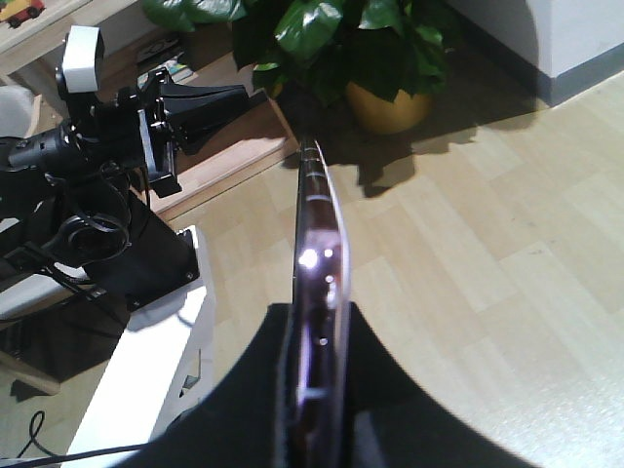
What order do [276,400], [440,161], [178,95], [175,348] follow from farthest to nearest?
[440,161]
[175,348]
[178,95]
[276,400]

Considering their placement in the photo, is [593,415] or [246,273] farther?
[246,273]

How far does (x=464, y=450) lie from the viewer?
0.061 metres

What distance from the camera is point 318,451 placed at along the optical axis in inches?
2.63

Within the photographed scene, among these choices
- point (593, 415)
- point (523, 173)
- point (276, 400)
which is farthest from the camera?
point (523, 173)

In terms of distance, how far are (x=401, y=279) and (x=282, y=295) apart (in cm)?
51.6

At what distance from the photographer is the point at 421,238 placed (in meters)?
1.152

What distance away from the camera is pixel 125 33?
1.773 meters

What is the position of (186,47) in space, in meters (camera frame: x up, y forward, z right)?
(0.577, 1.611, -0.428)

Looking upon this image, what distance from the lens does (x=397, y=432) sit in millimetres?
61

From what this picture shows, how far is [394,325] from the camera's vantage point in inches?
41.52

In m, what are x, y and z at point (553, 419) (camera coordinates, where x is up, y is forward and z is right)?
(-0.429, 1.048, 0.510)

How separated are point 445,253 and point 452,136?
1.247ft

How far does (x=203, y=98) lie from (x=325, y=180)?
1.084 feet

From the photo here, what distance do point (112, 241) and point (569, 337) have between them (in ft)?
3.469

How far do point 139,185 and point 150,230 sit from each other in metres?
0.099

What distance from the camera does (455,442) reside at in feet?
0.202

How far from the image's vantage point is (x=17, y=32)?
135.1 centimetres

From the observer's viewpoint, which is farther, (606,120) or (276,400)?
(606,120)

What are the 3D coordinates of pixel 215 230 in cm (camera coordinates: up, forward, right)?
(-3.9, 180.7, -37.3)

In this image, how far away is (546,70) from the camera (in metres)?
1.493

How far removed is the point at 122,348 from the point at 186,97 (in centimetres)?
31.4

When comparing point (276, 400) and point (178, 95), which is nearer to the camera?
point (276, 400)
